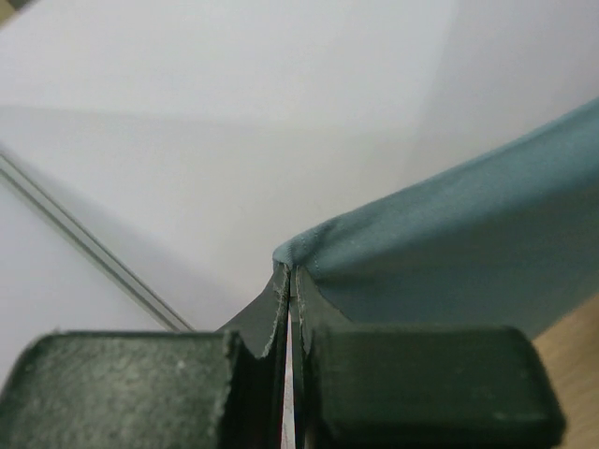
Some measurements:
Operator: depth of the point at (14,332)
A) 40 in B) 28 in C) 20 in D) 56 in
Robot: B
Operator: What depth would a depth sensor at the camera report for the point at (98,126)?
A) 25 in B) 12 in
Robot: A
Operator: The point at (273,326) vs the point at (97,55): is the first one nearer the camera?
A) Yes B) No
Robot: A
